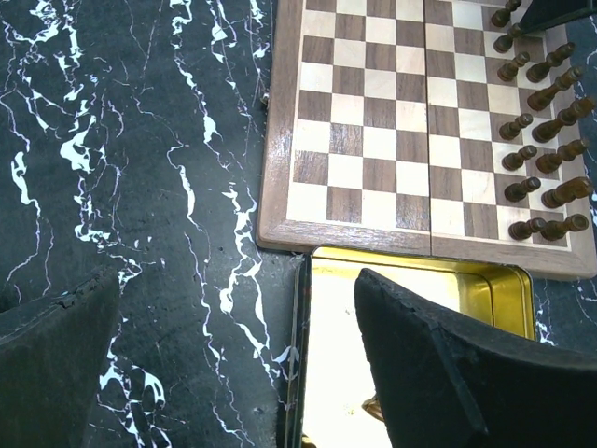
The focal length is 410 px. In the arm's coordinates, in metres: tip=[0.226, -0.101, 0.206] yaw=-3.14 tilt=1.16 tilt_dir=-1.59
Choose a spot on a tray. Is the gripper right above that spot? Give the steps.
Tray: at (483, 289)
Going straight down, the gripper lands at: (227, 315)
Offset right in the picture ≈ 0.217 m
Offset up in the picture ≈ 0.022 m
Picture right, in the arm's axes = (cos(yaw), sin(yaw)) = (cos(-3.14), sin(-3.14)) = (-1.000, -0.002)
Picture up, in the arm's axes = (-sin(yaw), cos(yaw)) = (0.002, -1.000)
Move = offset right × picture right + offset up × picture up = 0.217 × (-1.000, -0.002) + 0.022 × (0.002, -1.000) = (-0.217, -0.022) m
Goal = tip + move = (0.226, -0.101) + (-0.217, -0.022) = (0.009, -0.123) m
Length of the move = √((-0.217)² + (-0.022)²) = 0.218 m
Lined up (within 0.02 m)? 0.218 ≥ 0.02, so no
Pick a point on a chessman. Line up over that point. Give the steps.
Chessman: at (574, 189)
Going straight down, the gripper lands at: (227, 315)
Offset right in the picture ≈ 0.274 m
Offset up in the picture ≈ 0.096 m
Picture right, in the arm's axes = (cos(yaw), sin(yaw)) = (cos(-3.14), sin(-3.14)) = (-1.000, -0.002)
Picture up, in the arm's axes = (-sin(yaw), cos(yaw)) = (0.002, -1.000)
Move = offset right × picture right + offset up × picture up = 0.274 × (-1.000, -0.002) + 0.096 × (0.002, -1.000) = (-0.274, -0.097) m
Goal = tip + move = (0.226, -0.101) + (-0.274, -0.097) = (-0.048, -0.198) m
Length of the move = √((-0.274)² + (-0.097)²) = 0.291 m
Lined up to begin with (within 0.02 m)? 0.291 ≥ 0.02, so no
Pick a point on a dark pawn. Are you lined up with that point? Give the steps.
Dark pawn: at (521, 229)
Going straight down, the gripper lands at: (227, 315)
Offset right in the picture ≈ 0.242 m
Offset up in the picture ≈ 0.069 m
Picture right, in the arm's axes = (cos(yaw), sin(yaw)) = (cos(-3.14), sin(-3.14)) = (-1.000, -0.002)
Picture up, in the arm's axes = (-sin(yaw), cos(yaw)) = (0.002, -1.000)
Move = offset right × picture right + offset up × picture up = 0.242 × (-1.000, -0.002) + 0.069 × (0.002, -1.000) = (-0.242, -0.069) m
Goal = tip + move = (0.226, -0.101) + (-0.242, -0.069) = (-0.016, -0.170) m
Length of the move = √((-0.242)² + (-0.069)²) = 0.252 m
Lined up (within 0.02 m)? 0.252 ≥ 0.02, so no
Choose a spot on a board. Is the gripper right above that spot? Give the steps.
Board: at (393, 103)
Going straight down, the gripper lands at: (227, 315)
Offset right in the picture ≈ 0.148 m
Offset up in the picture ≈ 0.189 m
Picture right, in the arm's axes = (cos(yaw), sin(yaw)) = (cos(-3.14), sin(-3.14)) = (-1.000, -0.002)
Picture up, in the arm's axes = (-sin(yaw), cos(yaw)) = (0.002, -1.000)
Move = offset right × picture right + offset up × picture up = 0.148 × (-1.000, -0.002) + 0.189 × (0.002, -1.000) = (-0.148, -0.189) m
Goal = tip + move = (0.226, -0.101) + (-0.148, -0.189) = (0.078, -0.290) m
Length of the move = √((-0.148)² + (-0.189)²) = 0.240 m
Lined up (within 0.02 m)? 0.240 ≥ 0.02, so no
